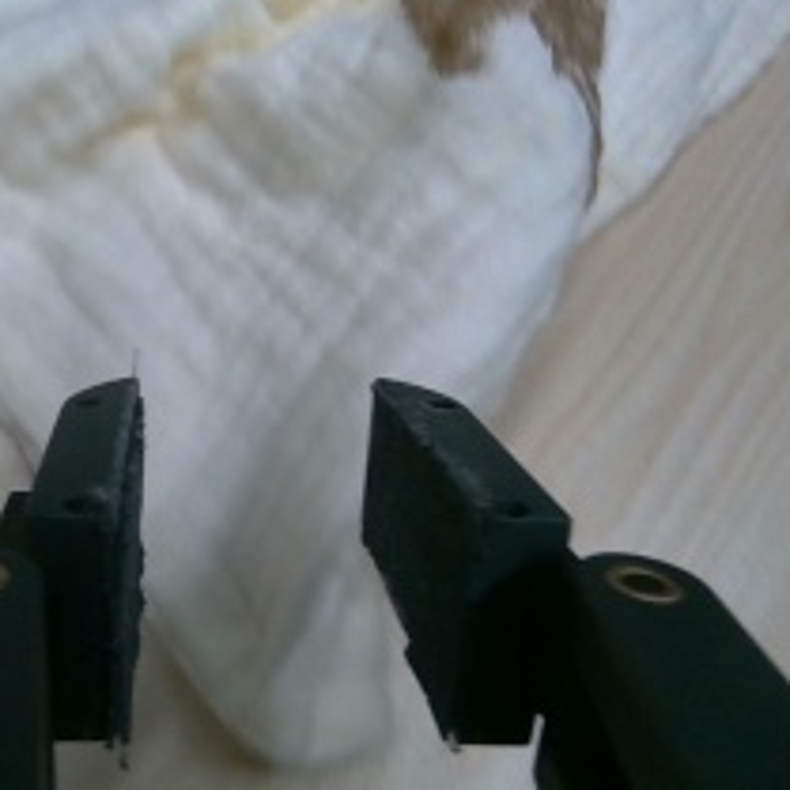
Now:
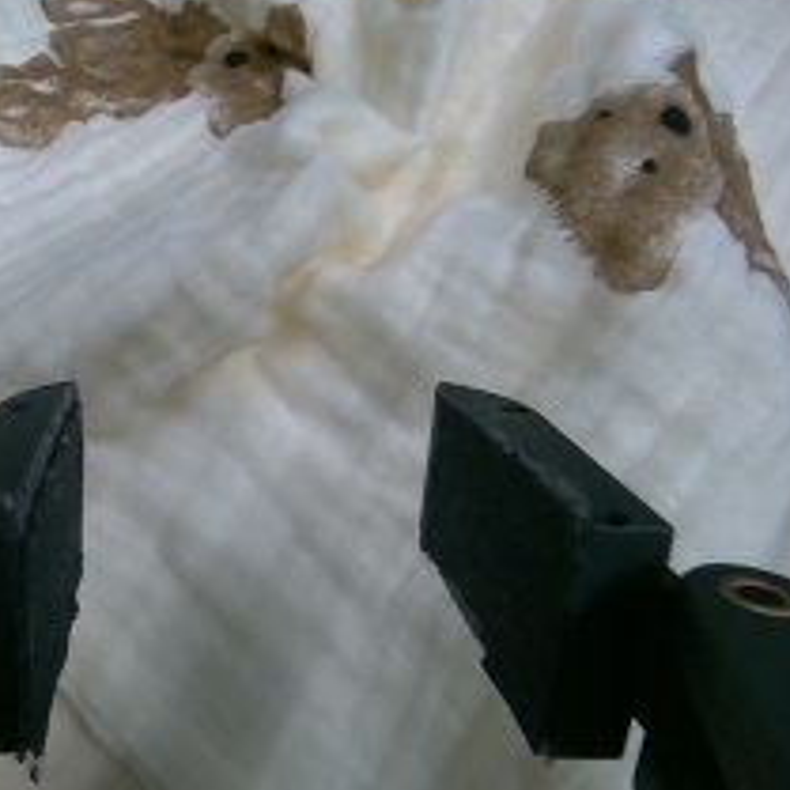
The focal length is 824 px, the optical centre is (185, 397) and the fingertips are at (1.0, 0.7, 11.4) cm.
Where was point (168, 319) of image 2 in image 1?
[79, 78]
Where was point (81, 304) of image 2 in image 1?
[7, 57]
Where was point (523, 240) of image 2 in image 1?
[376, 34]
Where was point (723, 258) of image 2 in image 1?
[529, 56]
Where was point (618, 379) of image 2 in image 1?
[433, 147]
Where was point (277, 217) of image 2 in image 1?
[178, 1]
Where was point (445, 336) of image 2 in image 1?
[306, 113]
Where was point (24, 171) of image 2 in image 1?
out of view
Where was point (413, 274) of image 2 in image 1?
[287, 59]
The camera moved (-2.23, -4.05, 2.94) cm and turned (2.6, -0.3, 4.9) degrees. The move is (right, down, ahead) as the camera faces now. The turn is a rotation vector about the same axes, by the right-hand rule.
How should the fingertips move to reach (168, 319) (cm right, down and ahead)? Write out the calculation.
In image 1: (79, 78)
Lens distortion: small
Corrected for the turn = (79, 78) rotated by (-2.6, 0.3, -4.9) degrees = (60, 130)
Disparity in y = 130 - 319 = -189 px
Pixels from centre = 130 - 397 = -267 px
Depth = (focal length · move down - pixels from centre · move ahead) / disparity = (824 · (-4.05) - (-267) · 2.94) / (-189) = (-3337.2 - (-784.98)) / (-189) = -2552.22 / (-189) = 13.5 cm
Right of the camera = (x - centre x) · depth / focal length = (168 - 185) · 13.5 / 824 = -0.3 cm
Down from the camera = (y - centre y) · depth / focal length = (319 - 397) · 13.5 / 824 = -1.3 cm
From the fingertips = (right, down, depth) - fingertips = (-0.3, -1.3, 13.5) - (1.0, 0.7, 11.4) = (-1.3, -2.0, 2.1) cm
Between the fingers? no
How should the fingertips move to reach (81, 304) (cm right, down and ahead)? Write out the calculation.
In image 1: (7, 57)
Lens distortion: small
Corrected for the turn = (7, 57) rotated by (-2.6, 0.3, -4.9) degrees = (-12, 116)
Disparity in y = 116 - 304 = -188 px
Pixels from centre = 116 - 397 = -281 px
Depth = (focal length · move down - pixels from centre · move ahead) / disparity = (824 · (-4.05) - (-281) · 2.94) / (-188) = (-3337.2 - (-826.14)) / (-188) = -2511.06 / (-188) = 13.4 cm
Right of the camera = (x - centre x) · depth / focal length = (81 - 185) · 13.4 / 824 = -1.7 cm
Down from the camera = (y - centre y) · depth / focal length = (304 - 397) · 13.4 / 824 = -1.5 cm
From the fingertips = (right, down, depth) - fingertips = (-1.7, -1.5, 13.4) - (1.0, 0.7, 11.4) = (-2.7, -2.2, 2.0) cm
Between the fingers? no
